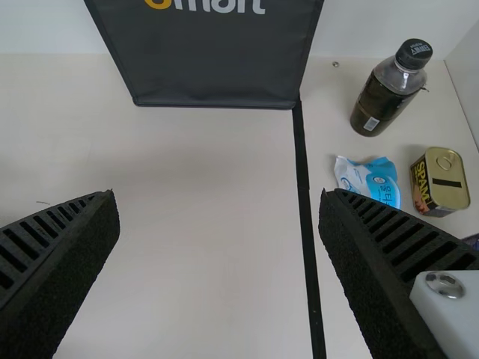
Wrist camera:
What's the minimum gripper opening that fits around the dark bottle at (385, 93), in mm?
I'd say 75 millimeters.

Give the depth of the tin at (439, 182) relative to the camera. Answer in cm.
The depth is 44.3 centimeters.

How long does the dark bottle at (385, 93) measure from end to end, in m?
I'd say 0.170 meters.

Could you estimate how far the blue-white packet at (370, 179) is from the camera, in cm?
43.1 centimeters or so.

